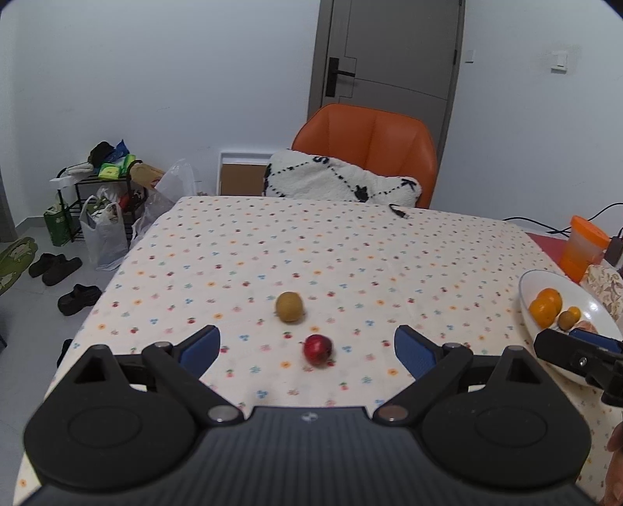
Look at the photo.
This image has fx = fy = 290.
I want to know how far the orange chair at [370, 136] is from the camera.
35.0 inches or so.
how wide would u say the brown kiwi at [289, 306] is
1.0 inches, roughly.
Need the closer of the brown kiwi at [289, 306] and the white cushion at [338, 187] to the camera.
Going with the brown kiwi.
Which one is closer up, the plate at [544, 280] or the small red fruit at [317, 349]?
The small red fruit is nearer the lens.
